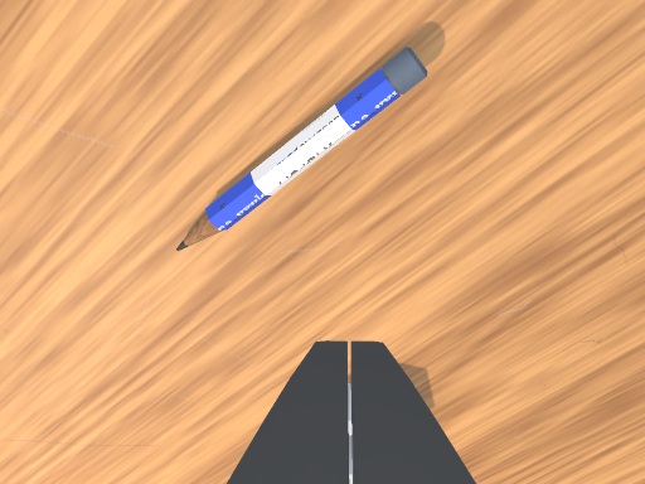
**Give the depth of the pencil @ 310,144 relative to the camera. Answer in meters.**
Approx. 0.169m.

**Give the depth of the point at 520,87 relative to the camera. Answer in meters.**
Approx. 0.169m.

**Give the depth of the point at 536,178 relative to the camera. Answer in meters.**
Approx. 0.185m.

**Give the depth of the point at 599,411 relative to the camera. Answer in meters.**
Approx. 0.241m.

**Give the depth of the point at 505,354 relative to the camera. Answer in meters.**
Approx. 0.225m.

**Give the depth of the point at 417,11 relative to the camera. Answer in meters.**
Approx. 0.159m.

